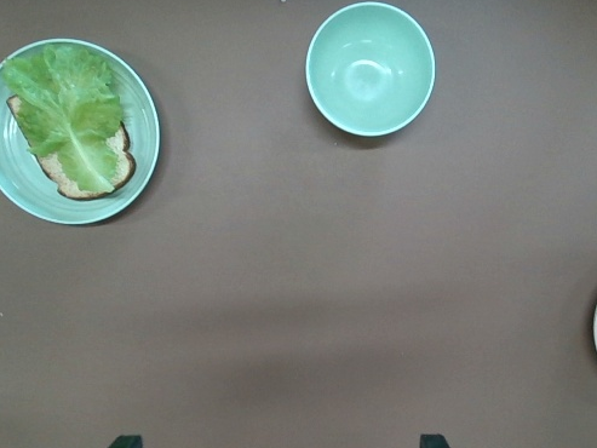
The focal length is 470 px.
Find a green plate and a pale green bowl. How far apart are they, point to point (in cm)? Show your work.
Green plate: pixel (16, 174), depth ≈ 53.2 cm
Pale green bowl: pixel (369, 59), depth ≈ 52.1 cm
Offset across the image ≈ 42.2 cm
Depth offset = 53.2 − 52.1 = 1.1 cm
Straight-line distance = √(offset across the image² + depth offset²) = √(42.2² + 1.1²) = 42.2 cm
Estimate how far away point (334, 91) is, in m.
0.52
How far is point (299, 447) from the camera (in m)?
0.59
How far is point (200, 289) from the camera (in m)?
0.56
